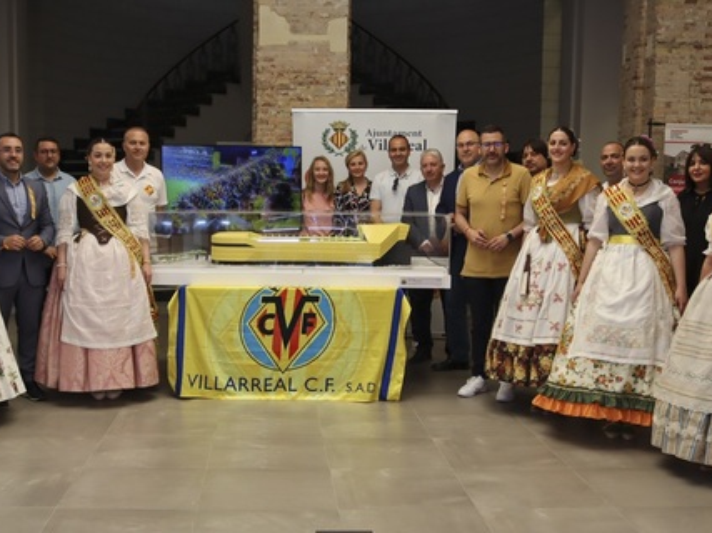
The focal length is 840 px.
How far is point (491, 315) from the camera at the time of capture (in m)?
5.44

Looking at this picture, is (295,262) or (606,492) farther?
(295,262)

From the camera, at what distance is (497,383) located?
580 centimetres

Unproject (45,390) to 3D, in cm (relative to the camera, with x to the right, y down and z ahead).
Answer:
(-201, 80, 531)

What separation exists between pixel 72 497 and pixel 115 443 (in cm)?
76

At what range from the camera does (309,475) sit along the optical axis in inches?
151

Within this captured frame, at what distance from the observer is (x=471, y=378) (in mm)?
5538

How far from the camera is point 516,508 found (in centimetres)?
353

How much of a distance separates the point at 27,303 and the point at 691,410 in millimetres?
3698

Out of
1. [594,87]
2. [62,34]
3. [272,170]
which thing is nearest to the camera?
[272,170]

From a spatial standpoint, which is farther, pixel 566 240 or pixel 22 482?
pixel 566 240

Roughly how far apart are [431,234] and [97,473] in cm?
266

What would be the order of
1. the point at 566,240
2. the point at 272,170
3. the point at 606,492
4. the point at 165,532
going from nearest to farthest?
the point at 165,532
the point at 606,492
the point at 566,240
the point at 272,170

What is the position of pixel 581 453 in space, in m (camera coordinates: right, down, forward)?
(1.13, 0.94, 4.32)

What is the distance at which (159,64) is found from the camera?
15207mm

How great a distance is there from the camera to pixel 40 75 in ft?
42.6

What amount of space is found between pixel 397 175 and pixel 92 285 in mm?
2795

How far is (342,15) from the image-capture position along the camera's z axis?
8.63m

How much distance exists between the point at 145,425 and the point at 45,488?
103 centimetres

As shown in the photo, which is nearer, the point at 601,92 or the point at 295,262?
the point at 295,262

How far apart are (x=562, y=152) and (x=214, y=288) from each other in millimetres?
2164

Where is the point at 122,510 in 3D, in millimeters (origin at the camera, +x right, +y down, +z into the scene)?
(-952, 997, 3366)

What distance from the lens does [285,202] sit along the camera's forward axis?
278 inches
